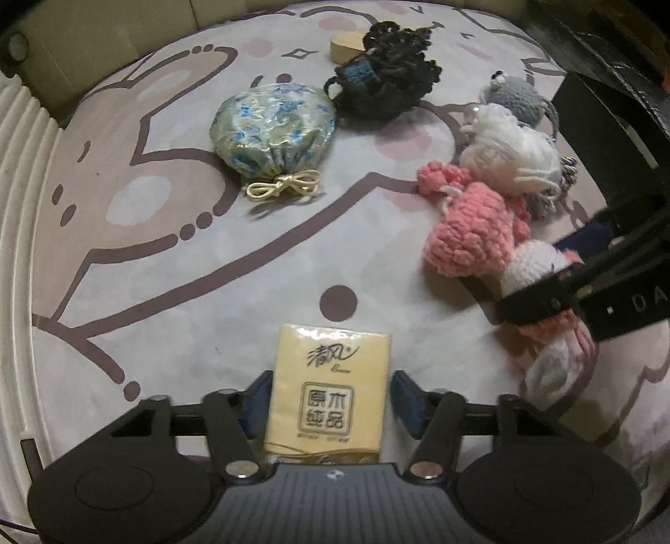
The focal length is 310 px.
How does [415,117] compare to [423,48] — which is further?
[415,117]

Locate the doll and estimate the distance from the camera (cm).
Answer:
(532, 263), 13.5 cm

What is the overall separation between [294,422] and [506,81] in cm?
27.6

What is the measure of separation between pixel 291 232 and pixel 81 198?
215 mm

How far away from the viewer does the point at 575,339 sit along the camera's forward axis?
5.10 inches

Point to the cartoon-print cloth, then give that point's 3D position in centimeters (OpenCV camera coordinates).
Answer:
[209, 260], at (-7.8, -2.8, 18.2)

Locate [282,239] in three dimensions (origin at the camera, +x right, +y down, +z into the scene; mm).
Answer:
(-31, -39, 185)

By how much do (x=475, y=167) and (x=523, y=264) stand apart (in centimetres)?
6.8

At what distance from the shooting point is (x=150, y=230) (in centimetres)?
19.0

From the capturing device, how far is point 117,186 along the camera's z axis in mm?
204

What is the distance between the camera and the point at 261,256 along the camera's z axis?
182 mm

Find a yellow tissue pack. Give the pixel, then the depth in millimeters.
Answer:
(330, 376), 133 millimeters

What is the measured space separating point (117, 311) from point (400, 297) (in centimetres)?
18.6

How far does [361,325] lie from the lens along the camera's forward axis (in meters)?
0.17

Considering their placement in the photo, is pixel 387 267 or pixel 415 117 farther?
pixel 415 117

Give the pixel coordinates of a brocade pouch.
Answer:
(272, 125)

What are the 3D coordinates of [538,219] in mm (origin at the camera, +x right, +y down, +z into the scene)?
(150, -63, 187)

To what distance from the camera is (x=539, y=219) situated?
0.608 ft

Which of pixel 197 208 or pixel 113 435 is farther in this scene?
pixel 197 208

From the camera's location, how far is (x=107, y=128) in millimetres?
226

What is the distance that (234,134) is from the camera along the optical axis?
0.561 ft
